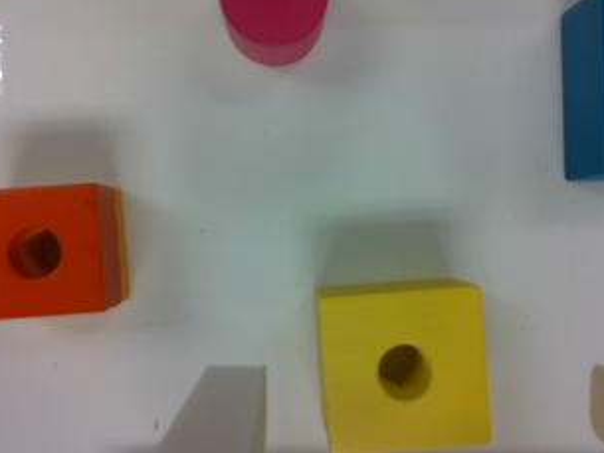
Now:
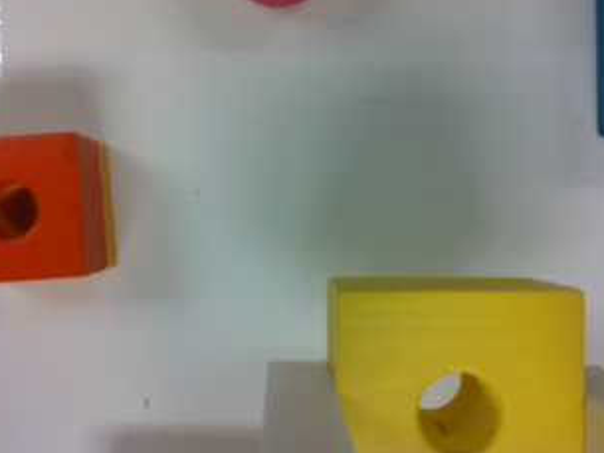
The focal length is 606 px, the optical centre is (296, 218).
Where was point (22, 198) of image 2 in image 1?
[44, 240]
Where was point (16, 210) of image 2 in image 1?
[40, 251]
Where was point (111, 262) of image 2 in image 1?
[125, 295]
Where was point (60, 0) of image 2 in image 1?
[79, 60]
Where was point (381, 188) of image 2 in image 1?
[369, 228]
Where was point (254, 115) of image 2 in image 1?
[254, 162]
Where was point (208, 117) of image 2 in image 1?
[213, 164]
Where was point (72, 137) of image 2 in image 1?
[93, 188]
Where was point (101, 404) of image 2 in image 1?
[114, 427]
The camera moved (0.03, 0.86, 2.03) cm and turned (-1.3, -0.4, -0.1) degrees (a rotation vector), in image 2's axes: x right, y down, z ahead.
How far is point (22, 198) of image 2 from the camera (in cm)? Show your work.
Match in image 1: (44, 240)
Lens distortion: small
Corrected for the turn = (44, 240) rotated by (1.3, 0.4, 0.1) degrees = (49, 226)
Parallax in y = 226 - 198 = 28 px
Pixels from centre = 226 - 218 = 8 px
Depth = (focal length * move down - pixels from centre * move ahead) / parallax = (606 * 0.86 - 8 * 2.03) / 28 = (521.16 - 16.24) / 28 = 504.92 / 28 = 18.0 cm
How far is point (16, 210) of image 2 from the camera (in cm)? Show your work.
Match in image 1: (40, 251)
Lens distortion: small
Corrected for the turn = (40, 251) rotated by (1.3, 0.4, 0.1) degrees = (45, 237)
Parallax in x = 45 - 16 = 29 px
Pixels from centre = 45 - 296 = -251 px
Depth = (focal length * move right - pixels from centre * move ahead) / parallax = (606 * 0.03 - (-251) * 2.03) / 29 = (18.18 - (-509.53)) / 29 = 527.71 / 29 = 18.2 cm
